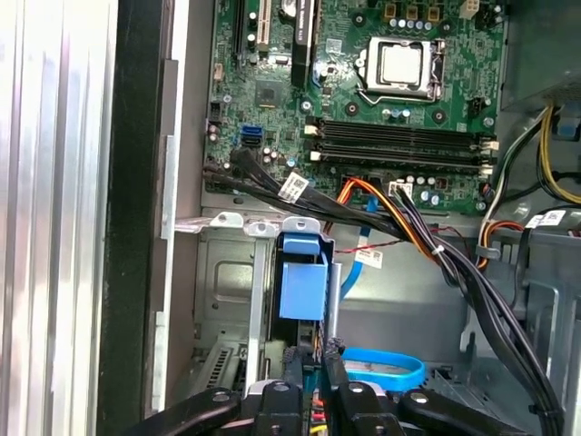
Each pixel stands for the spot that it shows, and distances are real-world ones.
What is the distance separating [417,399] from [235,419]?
0.180 feet

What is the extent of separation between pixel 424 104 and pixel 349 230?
0.131 meters

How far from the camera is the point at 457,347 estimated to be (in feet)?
1.090

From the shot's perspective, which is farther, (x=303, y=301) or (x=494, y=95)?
(x=494, y=95)

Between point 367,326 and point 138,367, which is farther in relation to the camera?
point 367,326

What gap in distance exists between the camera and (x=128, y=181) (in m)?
0.146

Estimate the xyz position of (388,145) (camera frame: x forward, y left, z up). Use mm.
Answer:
(298, -82, 64)

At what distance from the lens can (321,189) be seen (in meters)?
0.304

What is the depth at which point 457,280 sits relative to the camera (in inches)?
9.80

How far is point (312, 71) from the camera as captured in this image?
285 millimetres

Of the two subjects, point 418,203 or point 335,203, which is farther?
point 418,203

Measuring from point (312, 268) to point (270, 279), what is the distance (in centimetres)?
2.2

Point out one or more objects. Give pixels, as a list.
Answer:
- blue flat cable [387,367]

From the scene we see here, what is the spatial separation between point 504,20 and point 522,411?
0.312 m

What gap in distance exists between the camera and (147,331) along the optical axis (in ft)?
0.501

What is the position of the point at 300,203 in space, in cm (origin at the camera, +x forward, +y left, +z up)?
(24.1, -0.8, 1.3)

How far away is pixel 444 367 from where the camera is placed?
329mm

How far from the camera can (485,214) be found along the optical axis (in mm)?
302
